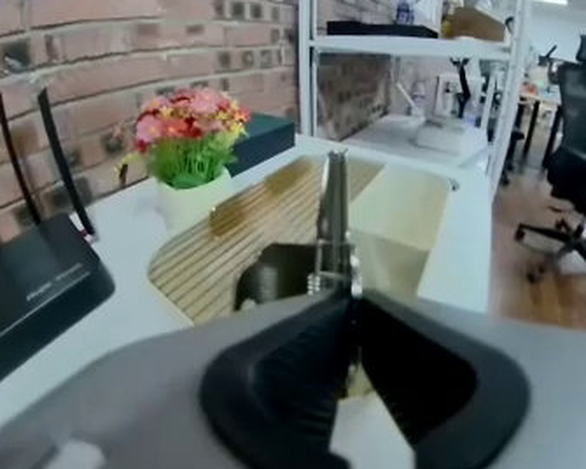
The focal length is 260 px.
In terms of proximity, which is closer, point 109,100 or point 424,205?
point 424,205

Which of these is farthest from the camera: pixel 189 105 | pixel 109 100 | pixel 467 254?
pixel 109 100

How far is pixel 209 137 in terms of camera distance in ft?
0.942

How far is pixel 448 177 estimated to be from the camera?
0.451 meters

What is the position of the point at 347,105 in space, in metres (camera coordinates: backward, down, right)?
(-1.000, -0.537, 0.221)

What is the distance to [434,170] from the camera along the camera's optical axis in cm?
47.5

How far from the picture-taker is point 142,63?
0.392 metres

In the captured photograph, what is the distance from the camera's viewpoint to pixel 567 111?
0.734m

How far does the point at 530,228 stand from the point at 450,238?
4.758ft

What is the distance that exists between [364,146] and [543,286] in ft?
3.687

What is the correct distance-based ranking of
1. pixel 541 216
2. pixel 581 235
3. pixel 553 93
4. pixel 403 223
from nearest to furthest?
pixel 403 223 → pixel 581 235 → pixel 541 216 → pixel 553 93

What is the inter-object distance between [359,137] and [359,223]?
0.984 meters

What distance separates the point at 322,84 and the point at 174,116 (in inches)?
28.53

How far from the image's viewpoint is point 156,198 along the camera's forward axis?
0.447m

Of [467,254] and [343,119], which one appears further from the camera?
[343,119]

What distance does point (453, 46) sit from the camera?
418mm

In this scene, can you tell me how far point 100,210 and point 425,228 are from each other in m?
0.492

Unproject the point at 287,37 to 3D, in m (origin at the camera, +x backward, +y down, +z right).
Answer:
(-0.609, -0.543, -0.033)

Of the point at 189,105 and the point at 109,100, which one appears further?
the point at 109,100

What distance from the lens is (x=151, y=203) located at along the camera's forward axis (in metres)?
0.437

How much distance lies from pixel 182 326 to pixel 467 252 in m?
0.335

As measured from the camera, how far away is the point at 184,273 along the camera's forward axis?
5.81 inches

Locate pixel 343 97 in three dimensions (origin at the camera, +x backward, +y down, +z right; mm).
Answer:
(-955, -553, 197)
